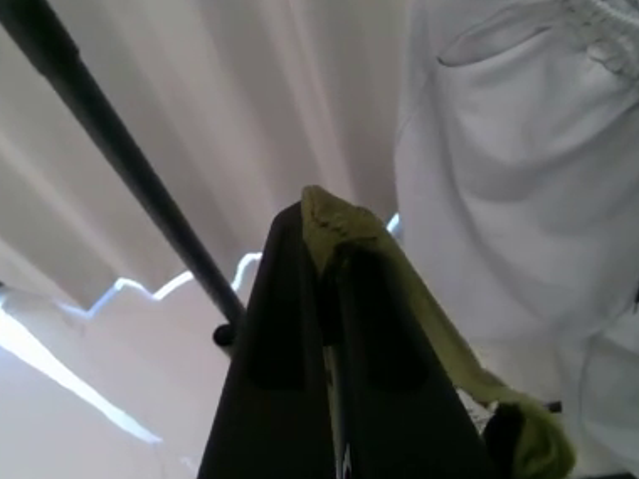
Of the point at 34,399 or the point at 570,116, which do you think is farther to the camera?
the point at 34,399

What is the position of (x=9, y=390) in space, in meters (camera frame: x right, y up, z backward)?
(-0.828, -0.406, -1.386)

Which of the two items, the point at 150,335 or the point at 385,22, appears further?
the point at 150,335

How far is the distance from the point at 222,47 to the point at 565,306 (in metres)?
0.699

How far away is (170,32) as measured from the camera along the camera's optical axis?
36.46 inches

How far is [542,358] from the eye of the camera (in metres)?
1.185

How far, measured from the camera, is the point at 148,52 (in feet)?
3.129

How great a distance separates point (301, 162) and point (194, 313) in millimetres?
499

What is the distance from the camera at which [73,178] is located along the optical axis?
44.90 inches

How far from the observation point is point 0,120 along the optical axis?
0.980m

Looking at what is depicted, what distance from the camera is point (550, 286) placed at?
61.2 cm

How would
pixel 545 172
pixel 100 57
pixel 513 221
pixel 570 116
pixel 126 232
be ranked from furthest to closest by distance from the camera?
pixel 126 232
pixel 100 57
pixel 513 221
pixel 545 172
pixel 570 116

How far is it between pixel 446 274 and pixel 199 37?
0.588m

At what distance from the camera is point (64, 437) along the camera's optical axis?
1.292m

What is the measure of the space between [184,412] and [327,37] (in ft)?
2.933

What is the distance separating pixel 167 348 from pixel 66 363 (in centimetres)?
28.9

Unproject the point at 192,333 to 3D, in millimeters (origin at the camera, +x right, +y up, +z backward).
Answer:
(-326, -242, -1381)

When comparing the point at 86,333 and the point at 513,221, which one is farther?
the point at 86,333

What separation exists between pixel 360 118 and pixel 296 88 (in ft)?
0.453

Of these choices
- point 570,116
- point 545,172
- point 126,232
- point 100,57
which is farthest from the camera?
point 126,232

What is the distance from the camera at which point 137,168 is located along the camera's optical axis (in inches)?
12.94

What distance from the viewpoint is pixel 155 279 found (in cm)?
145.9

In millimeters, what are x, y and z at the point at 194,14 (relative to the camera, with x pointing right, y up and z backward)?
(-213, 383, -907)
